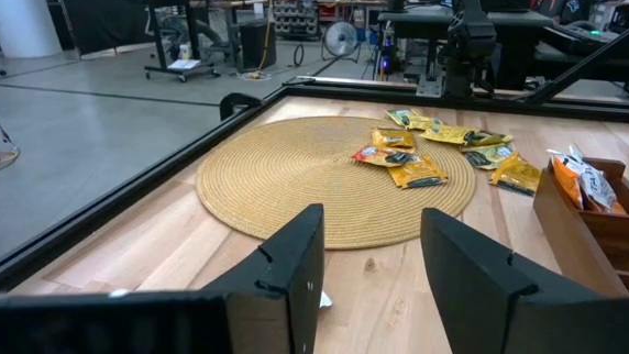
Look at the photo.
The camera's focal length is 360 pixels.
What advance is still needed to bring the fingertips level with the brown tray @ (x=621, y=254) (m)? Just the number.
0.167

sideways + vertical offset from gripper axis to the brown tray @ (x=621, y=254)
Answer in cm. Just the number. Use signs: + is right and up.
(23.3, -12.9)

